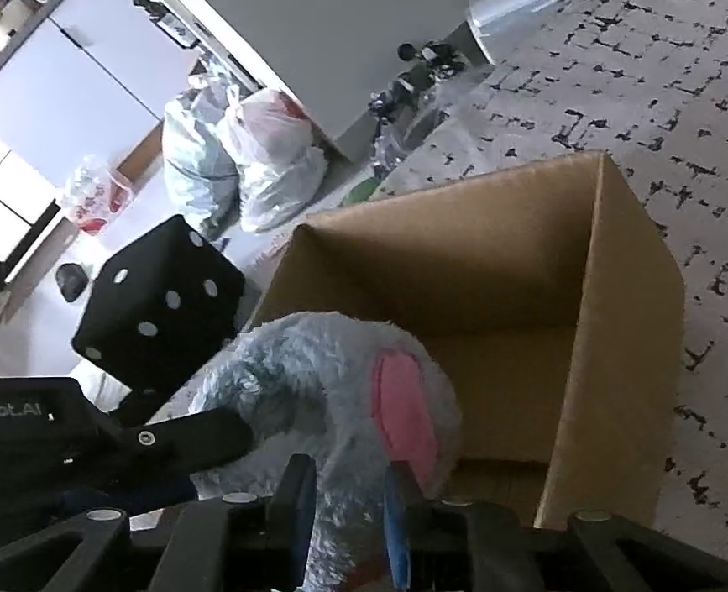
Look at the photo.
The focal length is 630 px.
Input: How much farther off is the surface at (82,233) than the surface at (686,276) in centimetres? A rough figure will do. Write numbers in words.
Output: Two hundred ten centimetres.
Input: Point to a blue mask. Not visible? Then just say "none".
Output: none
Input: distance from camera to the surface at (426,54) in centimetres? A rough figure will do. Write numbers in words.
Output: One hundred twenty-two centimetres.
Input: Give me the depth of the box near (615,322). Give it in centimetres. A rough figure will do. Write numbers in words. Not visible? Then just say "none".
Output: Seventeen centimetres.
